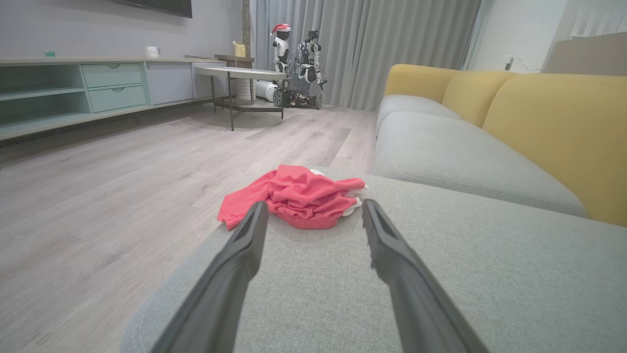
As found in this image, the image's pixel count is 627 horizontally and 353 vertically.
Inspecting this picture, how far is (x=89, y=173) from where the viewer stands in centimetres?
116.9

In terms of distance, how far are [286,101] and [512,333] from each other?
342.0cm

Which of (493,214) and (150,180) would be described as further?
(150,180)

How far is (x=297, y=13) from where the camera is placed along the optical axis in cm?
348.4

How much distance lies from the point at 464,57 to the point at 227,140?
3348mm

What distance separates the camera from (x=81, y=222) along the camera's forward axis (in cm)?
85.1

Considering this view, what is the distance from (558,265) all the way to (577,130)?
2.484ft

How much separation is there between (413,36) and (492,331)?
3.93 meters

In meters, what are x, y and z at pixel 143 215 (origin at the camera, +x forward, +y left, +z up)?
(0.928, 0.672, -0.113)

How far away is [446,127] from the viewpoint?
1.19 metres

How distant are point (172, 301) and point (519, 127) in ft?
4.75

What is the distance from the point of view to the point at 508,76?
1.40 m

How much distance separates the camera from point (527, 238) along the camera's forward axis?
13.87 inches

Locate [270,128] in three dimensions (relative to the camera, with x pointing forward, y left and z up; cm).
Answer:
(222.5, 40.6, 54.7)

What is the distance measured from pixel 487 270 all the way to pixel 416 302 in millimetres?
305

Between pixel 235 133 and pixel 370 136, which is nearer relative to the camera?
pixel 235 133

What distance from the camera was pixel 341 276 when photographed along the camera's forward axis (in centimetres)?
27.4

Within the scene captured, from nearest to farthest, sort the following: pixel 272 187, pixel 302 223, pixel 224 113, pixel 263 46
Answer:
pixel 302 223 < pixel 272 187 < pixel 224 113 < pixel 263 46

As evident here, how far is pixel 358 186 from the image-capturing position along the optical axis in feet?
1.27

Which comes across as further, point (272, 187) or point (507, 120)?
point (507, 120)

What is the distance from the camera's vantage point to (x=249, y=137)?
194.1 centimetres

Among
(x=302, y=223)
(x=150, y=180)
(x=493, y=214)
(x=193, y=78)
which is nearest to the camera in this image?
(x=302, y=223)

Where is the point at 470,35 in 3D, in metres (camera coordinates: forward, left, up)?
(3.057, -2.072, 2.009)
